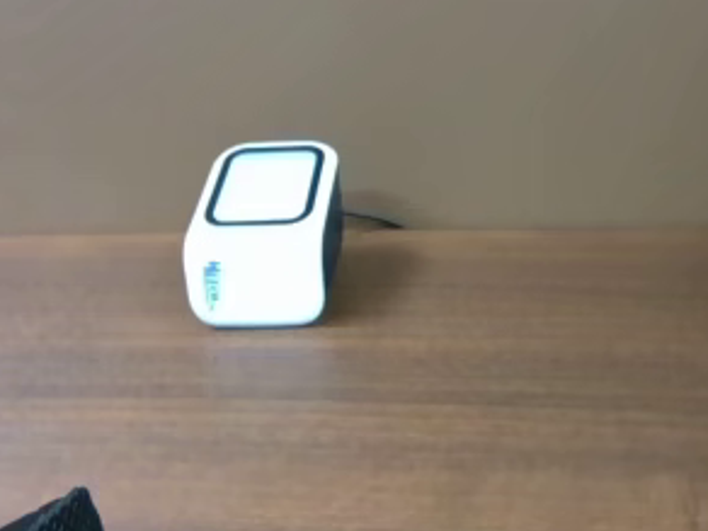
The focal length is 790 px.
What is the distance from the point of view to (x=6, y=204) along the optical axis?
2.360 ft

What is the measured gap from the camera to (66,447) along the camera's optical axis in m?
0.439

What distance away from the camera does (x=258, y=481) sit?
0.393 metres

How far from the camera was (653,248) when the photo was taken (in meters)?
0.561

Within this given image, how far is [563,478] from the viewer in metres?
0.361

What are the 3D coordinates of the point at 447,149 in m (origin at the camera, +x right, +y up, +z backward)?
(0.074, 0.090, -0.606)

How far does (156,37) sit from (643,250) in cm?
39.9

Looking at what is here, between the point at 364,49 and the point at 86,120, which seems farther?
the point at 86,120

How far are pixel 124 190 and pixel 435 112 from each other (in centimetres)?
27.0

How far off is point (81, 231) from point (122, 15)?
0.195 m

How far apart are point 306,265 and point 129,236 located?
0.802ft

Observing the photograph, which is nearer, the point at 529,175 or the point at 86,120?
the point at 529,175

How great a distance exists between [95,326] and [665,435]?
1.224 feet

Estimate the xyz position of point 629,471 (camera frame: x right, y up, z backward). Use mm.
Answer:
(130, -98, -358)

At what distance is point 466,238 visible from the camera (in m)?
0.611

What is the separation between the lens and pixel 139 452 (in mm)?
426

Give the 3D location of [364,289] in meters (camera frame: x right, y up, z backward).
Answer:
(0.010, -0.017, -0.556)

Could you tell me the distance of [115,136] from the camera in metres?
0.664

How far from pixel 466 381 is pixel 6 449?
24.5cm

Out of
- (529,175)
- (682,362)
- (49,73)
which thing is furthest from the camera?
(49,73)

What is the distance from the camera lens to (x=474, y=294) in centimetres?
52.9

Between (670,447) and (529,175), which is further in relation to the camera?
(529,175)

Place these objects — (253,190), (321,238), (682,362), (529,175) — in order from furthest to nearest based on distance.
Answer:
(529,175) > (253,190) > (321,238) > (682,362)
